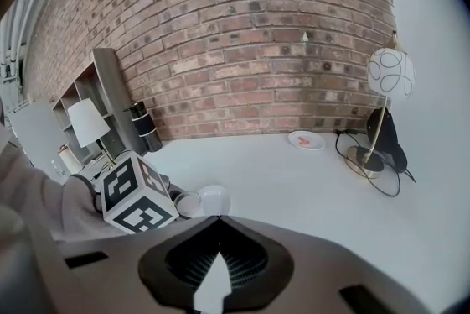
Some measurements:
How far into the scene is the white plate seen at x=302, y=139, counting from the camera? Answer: About 46.8 cm.
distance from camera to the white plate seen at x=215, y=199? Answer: About 32.8 cm.
